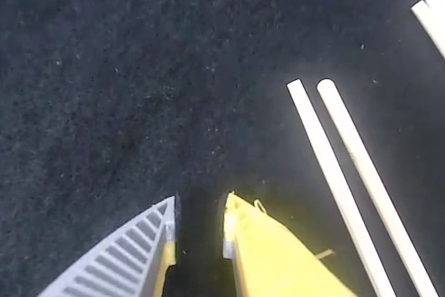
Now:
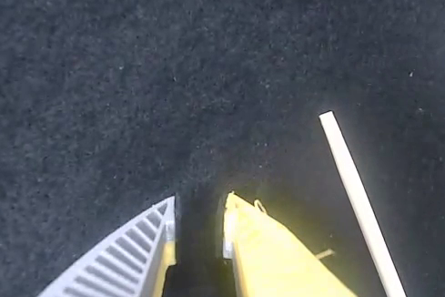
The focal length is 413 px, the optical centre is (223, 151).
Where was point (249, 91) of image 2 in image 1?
[196, 77]
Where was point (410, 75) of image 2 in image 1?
[362, 47]
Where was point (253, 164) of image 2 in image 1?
[205, 151]
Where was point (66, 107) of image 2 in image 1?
[6, 107]
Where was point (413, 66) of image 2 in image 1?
[364, 39]
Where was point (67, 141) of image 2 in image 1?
[10, 142]
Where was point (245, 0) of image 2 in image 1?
out of view
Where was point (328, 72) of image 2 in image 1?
[276, 51]
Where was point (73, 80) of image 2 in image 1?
[10, 79]
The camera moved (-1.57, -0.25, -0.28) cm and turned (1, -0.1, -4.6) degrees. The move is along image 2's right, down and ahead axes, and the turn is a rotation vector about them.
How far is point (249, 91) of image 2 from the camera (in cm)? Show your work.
Same point in image 1: (196, 77)
Lens distortion: small
Without the rotation = (196, 77) rotated by (-1, 0.1, 4.6) degrees = (203, 83)
Disparity in x = 203 - 249 = -46 px
Pixels from centre = 203 - 223 = -20 px
Depth = (focal length × move right - pixels from centre × move ahead) / disparity = (413 × (-1.57) - (-20) × (-0.28)) / (-46) = (-648.41 - 5.6) / (-46) = -654.01 / (-46) = 14.2 cm
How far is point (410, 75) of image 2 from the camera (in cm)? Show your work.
Same point in image 1: (362, 47)
Lens distortion: small
Without the rotation = (362, 47) rotated by (-1, 0.1, 4.6) degrees = (370, 66)
Disparity in x = 370 - 410 = -40 px
Pixels from centre = 370 - 223 = 147 px
Depth = (focal length × move right - pixels from centre × move ahead) / disparity = (413 × (-1.57) - 147 × (-0.28)) / (-40) = (-648.41 - (-41.16)) / (-40) = -607.25 / (-40) = 15.2 cm
